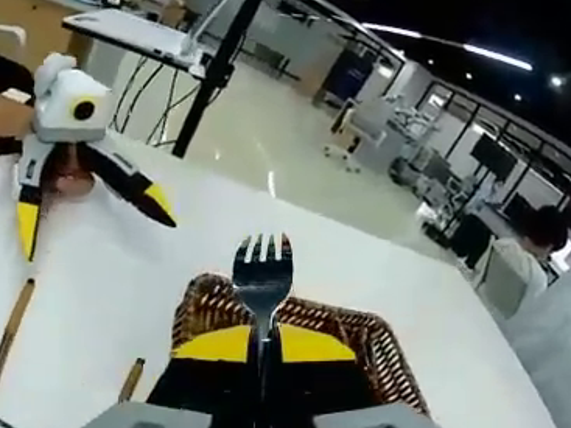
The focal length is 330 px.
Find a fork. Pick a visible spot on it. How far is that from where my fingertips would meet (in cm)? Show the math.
Where the fingertips would meet: pixel (287, 313), depth ≈ 12.8 cm
Fork: pixel (262, 279), depth ≈ 13.3 cm
Forward = object depth - fingertip depth = 13.3 - 12.8 = 0.5 cm
Right of the fingertips ≈ -1.0 cm
Down from the fingertips ≈ -1.3 cm
Straight-line distance = sqrt(forward^2 + right^2 + down^2) = sqrt(0.5^2 + (-1.0)^2 + (-1.3)^2) = 1.7 cm
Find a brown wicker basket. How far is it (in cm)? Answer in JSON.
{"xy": [209, 307], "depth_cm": 27.4}
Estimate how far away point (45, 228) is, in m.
0.29
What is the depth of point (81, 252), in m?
0.29
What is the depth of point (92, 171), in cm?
31.2
